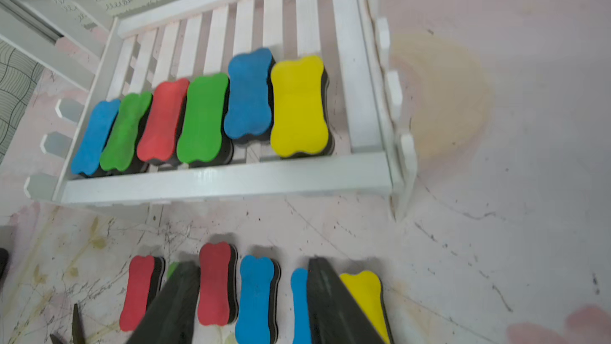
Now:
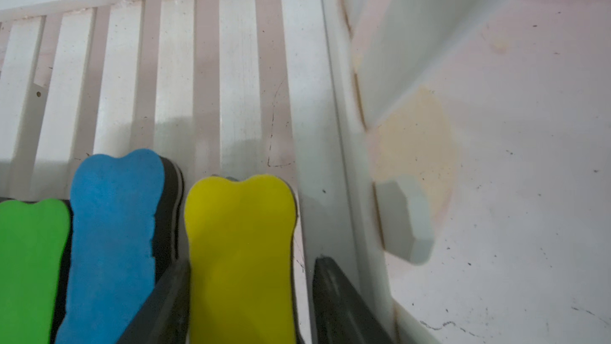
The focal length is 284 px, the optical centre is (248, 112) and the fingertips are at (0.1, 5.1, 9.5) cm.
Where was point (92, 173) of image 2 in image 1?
[237, 60]
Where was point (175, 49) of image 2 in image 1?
[272, 13]
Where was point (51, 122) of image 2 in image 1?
[210, 56]
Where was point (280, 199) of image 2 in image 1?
[316, 64]
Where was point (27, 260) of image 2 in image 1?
[210, 94]
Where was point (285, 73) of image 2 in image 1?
[332, 13]
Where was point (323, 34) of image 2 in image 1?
out of view
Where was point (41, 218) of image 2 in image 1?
[215, 79]
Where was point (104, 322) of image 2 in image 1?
[246, 110]
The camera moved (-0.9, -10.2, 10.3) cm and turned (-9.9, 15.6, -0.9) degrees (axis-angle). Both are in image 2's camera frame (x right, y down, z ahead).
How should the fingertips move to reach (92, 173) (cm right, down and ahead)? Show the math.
Match in image 1: (237, 60)
Lens distortion: small
With the camera's turn undone = (237, 60) rotated by (9.9, -15.6, 0.9) degrees = (155, 2)
Parallax in y = 2 − 173 = -171 px
Pixels from centre = 2 − 112 = -110 px
Depth = (focal length × move down − pixels from centre × move ahead) / parallax = (284 × (-10.2) − (-110) × 10.3) / (-171) = (-2896.8 − (-1133)) / (-171) = -1763.8 / (-171) = 10.3 cm
Right of the camera = (x − centre x) × depth / focal length = (92 − 248) × 10.3 / 284 = -5.7 cm
Down from the camera = (y − centre y) × depth / focal length = (173 − 112) × 10.3 / 284 = 2.2 cm
From the fingertips = (right, down, depth) − fingertips = (-5.7, 2.2, 10.3) − (0.1, 5.1, 9.5) = (-5.8, -2.9, 0.8) cm
Between the fingers? no
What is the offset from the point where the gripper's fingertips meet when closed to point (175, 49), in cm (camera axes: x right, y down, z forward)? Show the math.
Match in image 1: (272, 13)
Lens distortion: small, but non-square pixels can throw off triangulation
Depth ≈ 14.3 cm
Right of the camera ≈ -3.7 cm
Down from the camera ≈ -3.0 cm
From the fingertips = (right, down, depth) − fingertips = (-3.7, -3.0, 14.3) − (0.1, 5.1, 9.5) = (-3.8, -8.1, 4.8) cm
Between the fingers? no
